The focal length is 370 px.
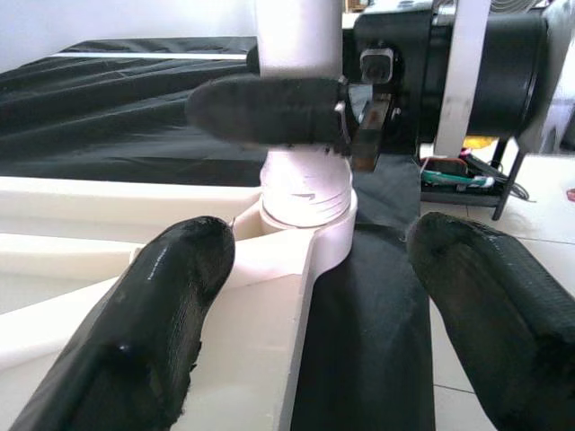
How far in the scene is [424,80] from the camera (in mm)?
124

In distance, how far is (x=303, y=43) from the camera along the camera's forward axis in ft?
0.412

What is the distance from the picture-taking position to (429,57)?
12.0 centimetres

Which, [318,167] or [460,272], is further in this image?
[318,167]

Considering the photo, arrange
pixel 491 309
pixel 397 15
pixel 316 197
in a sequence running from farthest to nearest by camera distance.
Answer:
pixel 316 197 → pixel 397 15 → pixel 491 309

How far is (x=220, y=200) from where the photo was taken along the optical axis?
20.4cm

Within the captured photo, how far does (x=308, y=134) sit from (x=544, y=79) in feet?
0.256

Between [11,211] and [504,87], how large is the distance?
0.882 feet

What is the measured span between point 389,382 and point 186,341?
13.1 centimetres

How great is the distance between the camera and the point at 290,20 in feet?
0.403

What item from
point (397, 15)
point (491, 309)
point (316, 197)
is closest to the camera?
point (491, 309)

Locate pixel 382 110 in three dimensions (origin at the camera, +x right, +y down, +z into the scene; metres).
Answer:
(0.032, -0.036, 0.127)

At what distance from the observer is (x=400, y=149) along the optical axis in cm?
14.0

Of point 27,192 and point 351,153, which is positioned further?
point 27,192

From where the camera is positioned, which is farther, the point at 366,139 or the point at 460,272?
the point at 366,139

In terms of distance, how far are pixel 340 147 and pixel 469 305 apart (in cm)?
7.3

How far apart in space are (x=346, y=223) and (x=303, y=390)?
8.2 centimetres

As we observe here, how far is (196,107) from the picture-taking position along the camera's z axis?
0.132 m

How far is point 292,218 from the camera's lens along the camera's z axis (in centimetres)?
17.6

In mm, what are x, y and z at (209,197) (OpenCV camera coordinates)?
(-45, -9, 204)

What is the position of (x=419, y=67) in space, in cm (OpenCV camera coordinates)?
(4.3, -4.9, 12.2)

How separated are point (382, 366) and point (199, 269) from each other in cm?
12.9

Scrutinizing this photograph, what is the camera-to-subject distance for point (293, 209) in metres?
0.174
